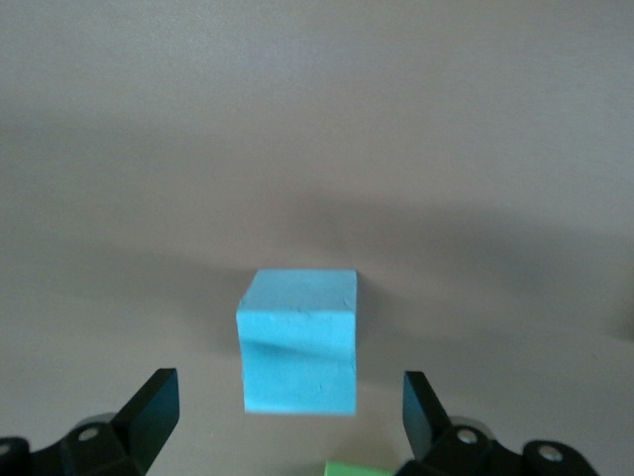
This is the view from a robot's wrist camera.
Would you say the surface at x=370, y=125 sits under 10cm away from the camera? True or false? false
If I'm looking through this camera, how far away is the surface at x=568, y=213? Use a full sentence. The surface at x=568, y=213 has a depth from the camera of 21.8cm.
The surface at x=327, y=235 and the surface at x=573, y=300: distance? Use a full sentence. The surface at x=327, y=235 and the surface at x=573, y=300 are 15.6cm apart.
Depth of the surface at x=617, y=197 from the viewer? Use a full sentence. The distance between the lens and the surface at x=617, y=197 is 21.3cm.
What depth would a depth sensor at the camera report for the surface at x=474, y=130? Use a full sentence. The surface at x=474, y=130 lies at roughly 20.8cm from the camera.
Find the depth of the surface at x=573, y=300. Use a full sentence. The surface at x=573, y=300 is at a depth of 23.3cm.
In this picture, how far from the camera is the surface at x=392, y=334? Use a full sentence. The scene depth at the surface at x=392, y=334 is 24.8cm.
